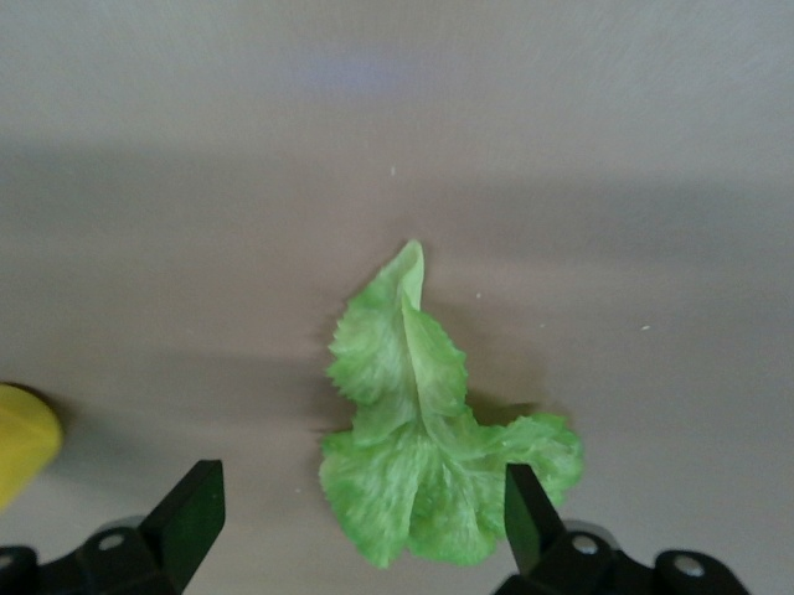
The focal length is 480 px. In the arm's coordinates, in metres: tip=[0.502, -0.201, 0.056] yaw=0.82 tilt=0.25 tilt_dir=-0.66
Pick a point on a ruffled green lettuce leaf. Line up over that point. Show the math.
Ruffled green lettuce leaf: at (412, 480)
Where the gripper would land: (371, 399)
Offset right in the picture: about 0.018 m
Offset up in the picture: about -0.042 m
Picture right, in the arm's axes = (cos(yaw), sin(yaw)) = (cos(0.82), sin(0.82)) = (0.682, 0.731)
Picture up, in the arm's axes = (-sin(yaw), cos(yaw)) = (-0.731, 0.682)
Move = offset right * picture right + offset up * picture up = 0.018 * (0.682, 0.731) + (-0.042) * (-0.731, 0.682) = (0.043, -0.015) m
Goal = tip + move = (0.502, -0.201) + (0.043, -0.015) = (0.545, -0.216) m
Length of the move = sqrt(0.043^2 + (-0.015)^2) = 0.046 m
Lined up to begin with (within 0.02 m)? 0.046 >= 0.02, so no
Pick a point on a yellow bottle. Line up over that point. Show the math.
Yellow bottle: at (31, 436)
Where the gripper would land: (371, 399)
Offset right in the picture: about -0.146 m
Offset up in the picture: about -0.013 m
Picture right, in the arm's axes = (cos(yaw), sin(yaw)) = (cos(0.82), sin(0.82)) = (0.682, 0.731)
Picture up, in the arm's axes = (-sin(yaw), cos(yaw)) = (-0.731, 0.682)
Move = offset right * picture right + offset up * picture up = -0.146 * (0.682, 0.731) + (-0.013) * (-0.731, 0.682) = (-0.090, -0.116) m
Goal = tip + move = (0.502, -0.201) + (-0.090, -0.116) = (0.412, -0.317) m
Length of the move = sqrt((-0.090)^2 + (-0.116)^2) = 0.147 m
Lined up to begin with (within 0.02 m)? 0.147 >= 0.02, so no
